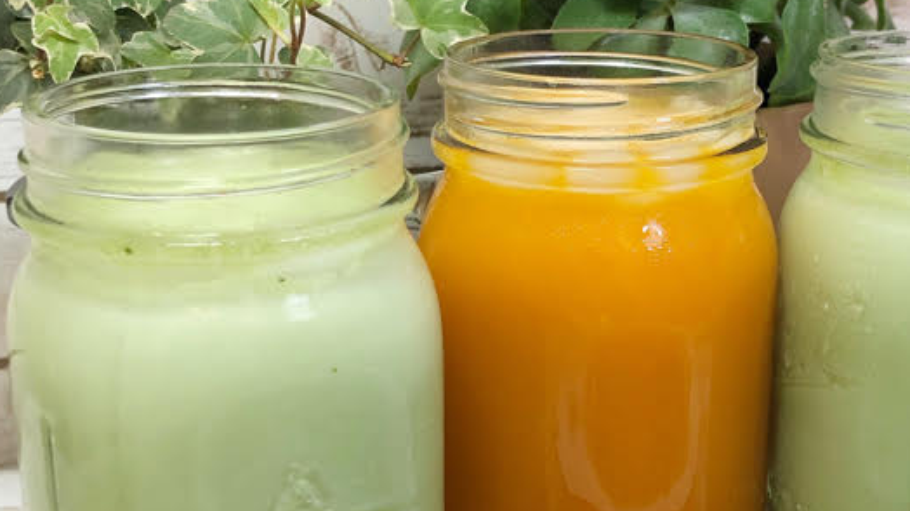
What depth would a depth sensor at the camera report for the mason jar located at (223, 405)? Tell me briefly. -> The mason jar located at (223, 405) sits about 35.5 cm away.
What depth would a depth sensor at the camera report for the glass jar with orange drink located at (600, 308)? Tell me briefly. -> The glass jar with orange drink located at (600, 308) sits about 39.9 cm away.
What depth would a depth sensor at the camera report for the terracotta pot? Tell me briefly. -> The terracotta pot sits about 48.9 cm away.
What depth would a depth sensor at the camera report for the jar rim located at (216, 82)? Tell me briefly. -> The jar rim located at (216, 82) sits about 39.0 cm away.
